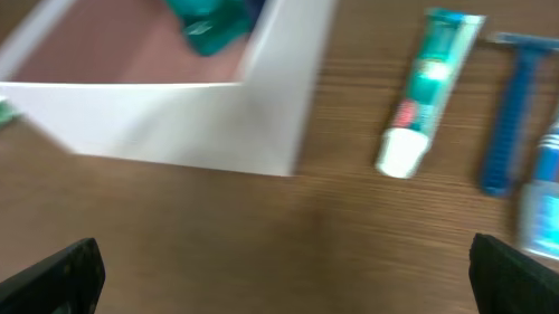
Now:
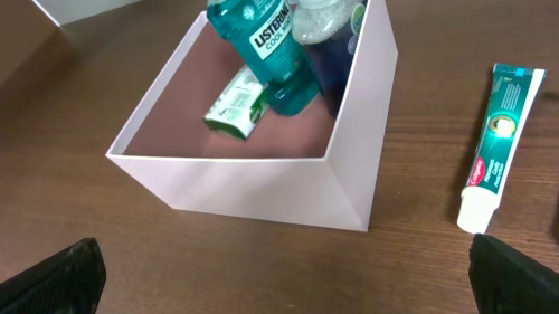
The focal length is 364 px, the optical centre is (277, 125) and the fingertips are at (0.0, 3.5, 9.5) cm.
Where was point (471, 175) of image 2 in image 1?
[398, 116]
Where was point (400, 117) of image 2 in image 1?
[332, 60]
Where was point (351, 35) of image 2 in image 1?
out of view
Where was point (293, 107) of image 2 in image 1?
[211, 47]
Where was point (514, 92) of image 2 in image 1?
[447, 36]
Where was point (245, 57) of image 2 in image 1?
out of view
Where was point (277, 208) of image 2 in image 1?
[192, 149]
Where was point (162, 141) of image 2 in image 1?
[65, 72]
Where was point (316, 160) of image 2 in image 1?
[232, 84]
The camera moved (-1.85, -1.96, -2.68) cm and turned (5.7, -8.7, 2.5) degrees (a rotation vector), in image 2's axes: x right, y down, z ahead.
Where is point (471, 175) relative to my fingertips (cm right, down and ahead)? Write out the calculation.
Same point in image 1: (398, 116)
Lens distortion: small
With the camera's turn undone = (398, 116) rotated by (-5.7, 8.7, -2.5) degrees = (464, 146)
Shift in y = 146 - 175 = -29 px
Pixels from centre = 146 - 125 = 21 px
Depth = (focal length · move down - pixels from centre · move ahead) / shift = (364 · (-1.96) - 21 · (-2.68)) / (-29) = (-713.44 - (-56.28)) / (-29) = -657.16 / (-29) = 22.7 cm
Right of the camera = (x - centre x) · depth / focal length = (471 - 277) · 22.7 / 364 = 12.1 cm
Down from the camera = (y - centre y) · depth / focal length = (175 - 125) · 22.7 / 364 = 3.1 cm
Offset = (right, down, depth) - fingertips = (12.1, 3.1, 22.7) - (0.0, 3.5, 9.5) = (12.1, -0.4, 13.2) cm
Is that point where the fingertips would close? no
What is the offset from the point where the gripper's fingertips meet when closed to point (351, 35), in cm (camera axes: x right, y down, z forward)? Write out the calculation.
Same point in image 1: out of view, so can't triangulate
Estimated depth ≈ 27.1 cm
Right of the camera = (x - centre x) · depth / focal length = (351 - 277) · 27.1 / 364 = 5.5 cm
Down from the camera = (y - centre y) · depth / focal length = (35 - 125) · 27.1 / 364 = -6.7 cm
Offset = (right, down, depth) - fingertips = (5.5, -6.7, 27.1) - (0.0, 3.5, 9.5) = (5.5, -10.2, 17.6) cm
Is that point where the fingertips would close? no
